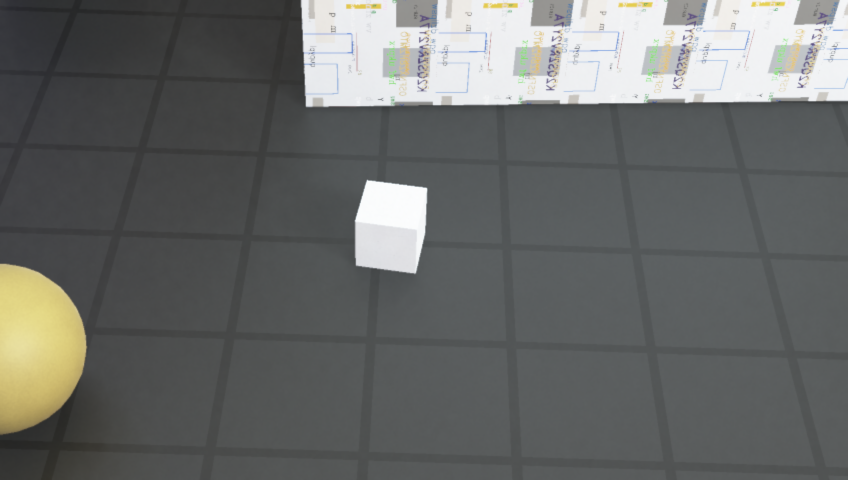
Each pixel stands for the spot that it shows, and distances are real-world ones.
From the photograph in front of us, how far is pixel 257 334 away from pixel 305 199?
0.076m

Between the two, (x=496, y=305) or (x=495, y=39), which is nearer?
(x=496, y=305)

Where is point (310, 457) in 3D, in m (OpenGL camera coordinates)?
(-0.039, -0.074, -0.410)

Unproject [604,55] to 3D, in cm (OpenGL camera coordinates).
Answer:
(8.0, 8.2, -53.7)

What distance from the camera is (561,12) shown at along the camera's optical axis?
52.0 cm

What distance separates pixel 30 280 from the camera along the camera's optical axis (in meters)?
0.395

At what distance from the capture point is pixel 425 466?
0.409 meters

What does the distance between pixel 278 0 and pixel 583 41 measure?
16.7cm

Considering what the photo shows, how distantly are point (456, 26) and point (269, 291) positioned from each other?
0.146 meters

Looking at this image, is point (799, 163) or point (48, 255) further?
point (799, 163)

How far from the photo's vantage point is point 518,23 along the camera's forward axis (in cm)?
52.3

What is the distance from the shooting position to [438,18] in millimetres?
519

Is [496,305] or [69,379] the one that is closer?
[69,379]

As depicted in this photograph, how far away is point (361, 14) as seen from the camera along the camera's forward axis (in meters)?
0.515

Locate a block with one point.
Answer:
(390, 226)

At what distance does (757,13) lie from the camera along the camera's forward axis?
0.527 m

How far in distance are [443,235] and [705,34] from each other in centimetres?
15.2

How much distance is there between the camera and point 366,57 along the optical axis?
531 millimetres
